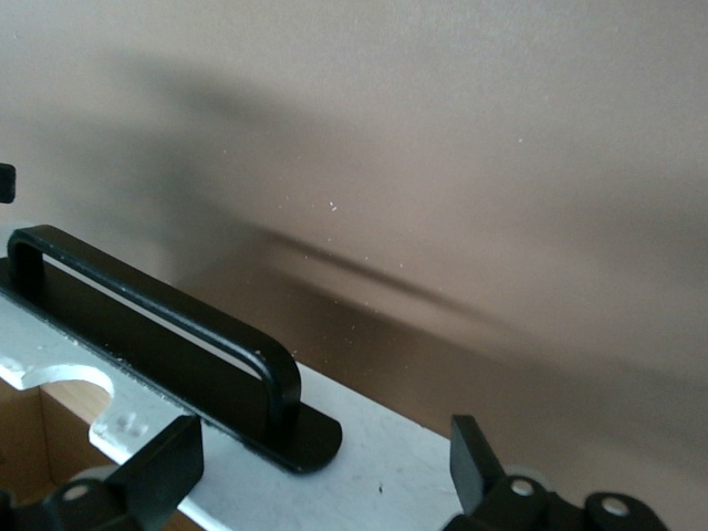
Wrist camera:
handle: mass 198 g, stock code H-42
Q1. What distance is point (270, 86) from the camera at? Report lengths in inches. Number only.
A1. 10.5

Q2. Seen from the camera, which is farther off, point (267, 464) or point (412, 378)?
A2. point (412, 378)

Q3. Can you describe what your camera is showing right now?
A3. I see a black handle with a rounded backplate lying on a pale board that has a curved cut-out in its edge. Behind it is a plain brownish-grey surface with soft shadows and a few pale specks. Black gripper parts show along the bottom edge, and something brown is visible at the lower left.

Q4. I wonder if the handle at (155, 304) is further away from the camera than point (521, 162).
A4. no

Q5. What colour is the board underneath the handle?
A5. The board is a pale greyish white.

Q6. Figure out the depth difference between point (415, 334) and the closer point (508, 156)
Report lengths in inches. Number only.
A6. 2.4

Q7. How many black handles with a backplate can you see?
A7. I can see one black handle with a backplate.

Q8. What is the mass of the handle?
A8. The handle has a mass of 198 g.

